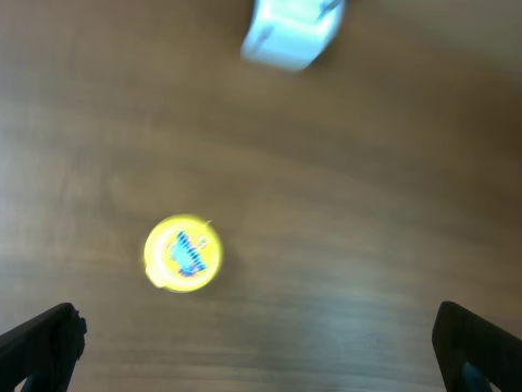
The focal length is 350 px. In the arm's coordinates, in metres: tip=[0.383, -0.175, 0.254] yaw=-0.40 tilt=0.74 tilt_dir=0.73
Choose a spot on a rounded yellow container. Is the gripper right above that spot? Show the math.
Rounded yellow container: at (182, 254)
Where the gripper would land: (166, 287)
Gap right in the image: about 0.009 m
Gap up in the image: about 0.025 m
Image right, in the arm's axes = (cos(yaw), sin(yaw)) = (cos(-0.40), sin(-0.40)) = (0.921, -0.389)
Image up, in the arm's axes = (-sin(yaw), cos(yaw)) = (0.389, 0.921)
Move = gap right * image right + gap up * image up = 0.009 * (0.921, -0.389) + 0.025 * (0.389, 0.921) = (0.018, 0.020) m
New position = tip + move = (0.383, -0.175) + (0.018, 0.020) = (0.401, -0.155) m
Distance to move = sqrt(0.018^2 + 0.020^2) = 0.027 m
Lined up (within 0.02 m)? 0.027 >= 0.02, so no
